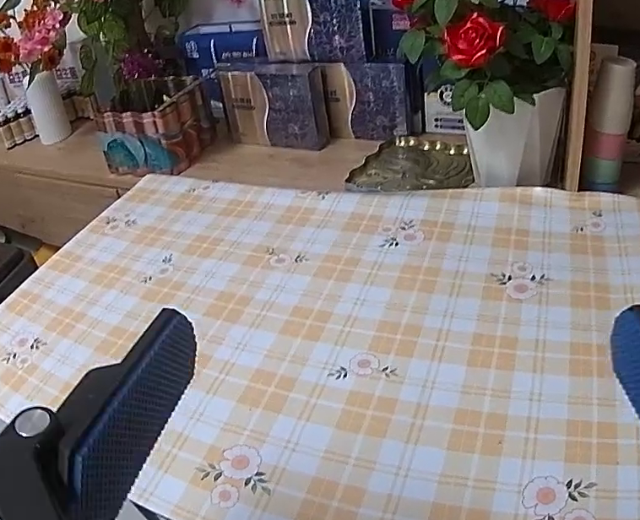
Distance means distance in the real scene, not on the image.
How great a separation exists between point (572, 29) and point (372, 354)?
513 millimetres

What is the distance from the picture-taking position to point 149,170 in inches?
40.30

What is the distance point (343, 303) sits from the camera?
614 mm

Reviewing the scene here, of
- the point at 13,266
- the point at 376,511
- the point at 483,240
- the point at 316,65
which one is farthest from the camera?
the point at 13,266

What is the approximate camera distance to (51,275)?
73.3cm

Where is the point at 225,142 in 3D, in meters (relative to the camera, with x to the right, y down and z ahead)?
(-0.213, -0.253, 1.117)

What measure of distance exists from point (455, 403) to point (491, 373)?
0.172 feet

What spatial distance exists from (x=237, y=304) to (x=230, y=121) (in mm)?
571

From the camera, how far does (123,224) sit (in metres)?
0.825

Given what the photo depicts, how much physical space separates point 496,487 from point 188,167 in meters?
0.858

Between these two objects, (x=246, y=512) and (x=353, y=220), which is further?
(x=353, y=220)

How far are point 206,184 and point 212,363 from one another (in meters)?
0.424

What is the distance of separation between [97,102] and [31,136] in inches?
9.19

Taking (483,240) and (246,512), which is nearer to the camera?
(246,512)

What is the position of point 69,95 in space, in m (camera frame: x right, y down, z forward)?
(-0.763, -0.446, 1.368)

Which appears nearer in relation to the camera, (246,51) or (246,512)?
(246,512)

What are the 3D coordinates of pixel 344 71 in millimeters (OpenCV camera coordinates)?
(43, -358, 945)

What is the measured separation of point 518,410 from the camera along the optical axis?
452 mm

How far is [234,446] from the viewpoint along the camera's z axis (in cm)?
47.1

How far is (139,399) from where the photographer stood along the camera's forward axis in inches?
3.87

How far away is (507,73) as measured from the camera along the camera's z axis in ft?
2.091

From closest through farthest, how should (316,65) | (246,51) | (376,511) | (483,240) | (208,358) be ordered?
(376,511)
(208,358)
(483,240)
(316,65)
(246,51)

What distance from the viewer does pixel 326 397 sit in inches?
19.97
